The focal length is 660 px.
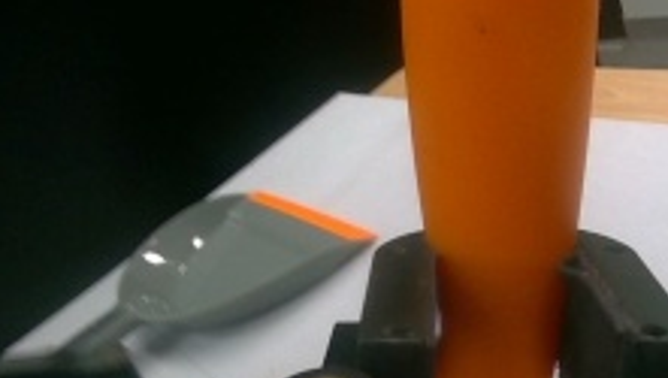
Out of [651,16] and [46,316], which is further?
[651,16]

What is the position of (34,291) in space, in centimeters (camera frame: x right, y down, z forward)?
(-26.1, 9.3, 62.4)

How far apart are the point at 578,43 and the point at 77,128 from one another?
60.8 centimetres

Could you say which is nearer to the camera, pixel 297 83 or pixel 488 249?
pixel 488 249

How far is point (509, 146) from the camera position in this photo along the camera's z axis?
8.4 centimetres

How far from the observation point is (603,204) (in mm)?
372

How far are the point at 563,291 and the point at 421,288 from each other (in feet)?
0.07

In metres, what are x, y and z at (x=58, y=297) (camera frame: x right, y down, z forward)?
(-0.245, 0.101, 0.635)

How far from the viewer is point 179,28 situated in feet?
2.22

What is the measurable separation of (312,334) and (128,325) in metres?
0.15

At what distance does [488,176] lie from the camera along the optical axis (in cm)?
8.6

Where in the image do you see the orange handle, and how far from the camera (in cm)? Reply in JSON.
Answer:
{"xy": [497, 71], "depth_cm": 8.2}

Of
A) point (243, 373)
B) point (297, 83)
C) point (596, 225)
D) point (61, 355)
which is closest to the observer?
point (61, 355)

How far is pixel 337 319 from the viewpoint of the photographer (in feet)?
1.34

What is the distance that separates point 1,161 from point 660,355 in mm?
617

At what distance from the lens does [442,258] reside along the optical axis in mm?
94

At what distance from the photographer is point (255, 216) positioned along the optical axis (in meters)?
0.57

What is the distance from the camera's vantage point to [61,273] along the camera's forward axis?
2.085ft
